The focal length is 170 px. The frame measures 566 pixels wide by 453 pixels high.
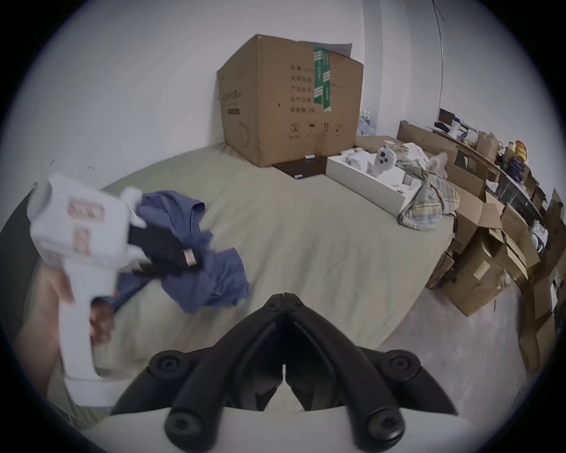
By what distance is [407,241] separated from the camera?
1.004ft

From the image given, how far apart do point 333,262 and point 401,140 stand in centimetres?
131.1

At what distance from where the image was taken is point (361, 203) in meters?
0.412

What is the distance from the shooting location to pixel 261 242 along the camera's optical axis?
1.010ft

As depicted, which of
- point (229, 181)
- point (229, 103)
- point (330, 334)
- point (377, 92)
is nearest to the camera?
point (330, 334)

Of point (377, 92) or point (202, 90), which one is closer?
point (202, 90)

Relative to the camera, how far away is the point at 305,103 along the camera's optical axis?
1.683 ft

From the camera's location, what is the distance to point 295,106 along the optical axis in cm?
50.4

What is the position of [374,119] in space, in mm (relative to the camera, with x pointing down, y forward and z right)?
(-1094, 1309, 927)

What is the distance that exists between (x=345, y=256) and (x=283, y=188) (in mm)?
266

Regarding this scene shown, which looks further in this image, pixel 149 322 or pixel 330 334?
pixel 149 322

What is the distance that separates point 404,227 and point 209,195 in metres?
0.520

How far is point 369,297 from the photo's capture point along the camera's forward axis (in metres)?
0.219

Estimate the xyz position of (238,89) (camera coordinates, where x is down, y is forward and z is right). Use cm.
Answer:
(-57.5, 53.2, -18.8)

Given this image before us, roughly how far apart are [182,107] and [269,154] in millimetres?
713

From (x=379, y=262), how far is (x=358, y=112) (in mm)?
764

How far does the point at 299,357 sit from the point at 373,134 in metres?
1.341

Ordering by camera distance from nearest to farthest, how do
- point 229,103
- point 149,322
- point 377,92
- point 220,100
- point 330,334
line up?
point 330,334 → point 149,322 → point 229,103 → point 220,100 → point 377,92

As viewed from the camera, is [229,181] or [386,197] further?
[229,181]

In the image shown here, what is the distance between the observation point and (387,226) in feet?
1.126

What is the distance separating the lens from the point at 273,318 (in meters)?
0.080

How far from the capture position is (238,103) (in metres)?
0.577

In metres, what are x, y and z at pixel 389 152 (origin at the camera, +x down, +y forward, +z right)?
(-0.205, 0.377, 0.297)
